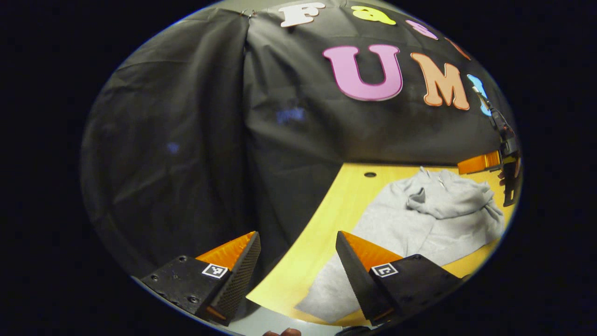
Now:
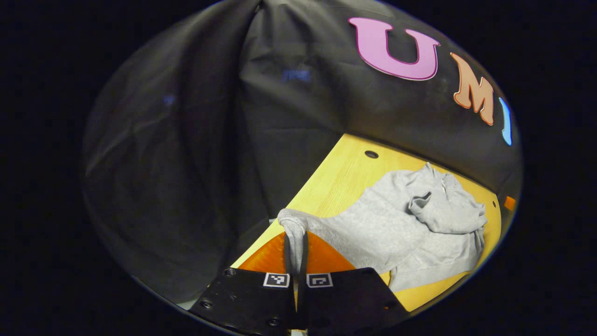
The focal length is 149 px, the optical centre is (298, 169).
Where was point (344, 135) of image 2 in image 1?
[343, 164]
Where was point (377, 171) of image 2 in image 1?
[376, 186]
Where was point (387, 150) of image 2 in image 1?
[383, 167]
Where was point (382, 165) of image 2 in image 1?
[380, 181]
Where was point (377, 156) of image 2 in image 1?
[375, 174]
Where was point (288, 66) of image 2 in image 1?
[284, 110]
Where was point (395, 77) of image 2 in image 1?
[371, 101]
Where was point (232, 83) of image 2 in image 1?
[241, 132]
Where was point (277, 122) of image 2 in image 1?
[285, 162]
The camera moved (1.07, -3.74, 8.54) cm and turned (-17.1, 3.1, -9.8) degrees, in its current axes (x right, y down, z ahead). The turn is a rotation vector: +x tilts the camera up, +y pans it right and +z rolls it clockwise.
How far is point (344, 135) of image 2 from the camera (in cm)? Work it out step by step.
In image 1: (343, 164)
Lens distortion: too large to triangulate
Depth: about 62.6 cm
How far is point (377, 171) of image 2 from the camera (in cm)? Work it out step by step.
In image 1: (376, 186)
Lens distortion: too large to triangulate
Depth: about 42.4 cm
